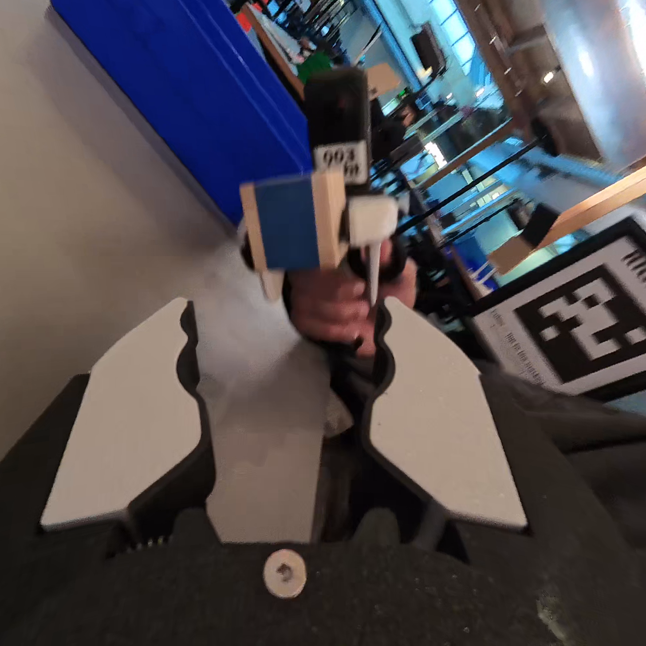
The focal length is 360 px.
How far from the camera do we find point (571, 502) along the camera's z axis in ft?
0.217

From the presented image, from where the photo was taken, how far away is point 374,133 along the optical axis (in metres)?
3.491

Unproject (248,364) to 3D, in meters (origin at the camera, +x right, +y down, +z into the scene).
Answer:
(-0.067, 0.036, 0.298)

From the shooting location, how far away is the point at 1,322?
0.511 feet

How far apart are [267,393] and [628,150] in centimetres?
487.2

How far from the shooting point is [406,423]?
78 millimetres

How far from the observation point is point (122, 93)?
0.341m

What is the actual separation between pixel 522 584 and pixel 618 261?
73.9 cm

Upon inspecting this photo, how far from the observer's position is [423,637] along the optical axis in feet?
0.146

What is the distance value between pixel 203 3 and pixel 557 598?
63.7 centimetres

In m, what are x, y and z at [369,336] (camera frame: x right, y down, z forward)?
(0.034, 0.011, 0.292)

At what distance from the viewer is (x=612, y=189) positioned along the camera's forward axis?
3679 millimetres

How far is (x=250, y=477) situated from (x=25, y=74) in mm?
338

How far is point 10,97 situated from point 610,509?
554mm

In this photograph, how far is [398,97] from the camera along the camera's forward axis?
4.558m

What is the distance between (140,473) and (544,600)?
66 millimetres

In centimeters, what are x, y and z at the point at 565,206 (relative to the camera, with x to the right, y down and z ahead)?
(303.4, -147.9, 494.4)

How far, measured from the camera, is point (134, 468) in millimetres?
63
